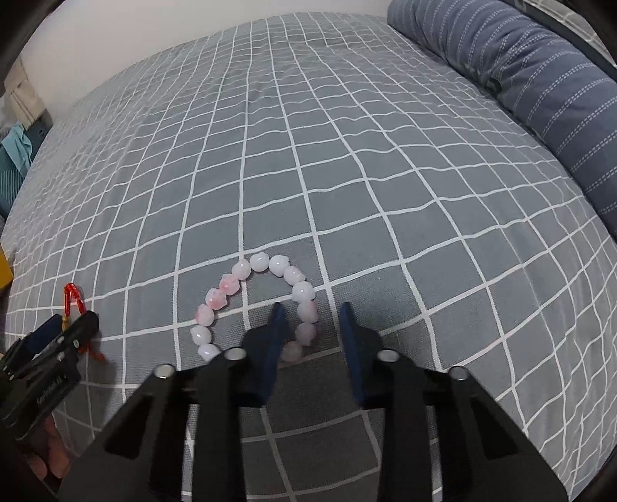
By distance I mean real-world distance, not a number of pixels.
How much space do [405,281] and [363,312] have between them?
0.104 ft

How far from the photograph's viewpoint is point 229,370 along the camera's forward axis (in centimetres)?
6.7

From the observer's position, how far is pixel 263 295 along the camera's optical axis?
5.18 inches

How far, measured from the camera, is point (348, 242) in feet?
0.481

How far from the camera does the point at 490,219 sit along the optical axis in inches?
5.91

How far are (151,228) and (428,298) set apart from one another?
21.3 centimetres

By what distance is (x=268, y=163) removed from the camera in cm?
19.7

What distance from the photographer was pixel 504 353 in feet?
0.330

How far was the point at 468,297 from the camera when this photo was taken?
0.397ft

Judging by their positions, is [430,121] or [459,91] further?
[459,91]

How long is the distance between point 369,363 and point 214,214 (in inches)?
5.87

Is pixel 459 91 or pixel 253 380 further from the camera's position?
pixel 459 91

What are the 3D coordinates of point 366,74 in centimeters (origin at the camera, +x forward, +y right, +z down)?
(31.6, 8.9, -30.1)

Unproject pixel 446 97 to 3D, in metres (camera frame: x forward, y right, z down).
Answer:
(0.282, 0.214, -0.250)

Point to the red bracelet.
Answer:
(73,301)

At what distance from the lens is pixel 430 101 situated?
26.7cm

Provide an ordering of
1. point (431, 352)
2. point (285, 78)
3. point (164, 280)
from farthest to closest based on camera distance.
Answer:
1. point (285, 78)
2. point (164, 280)
3. point (431, 352)

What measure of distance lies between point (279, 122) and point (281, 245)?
0.170 metres
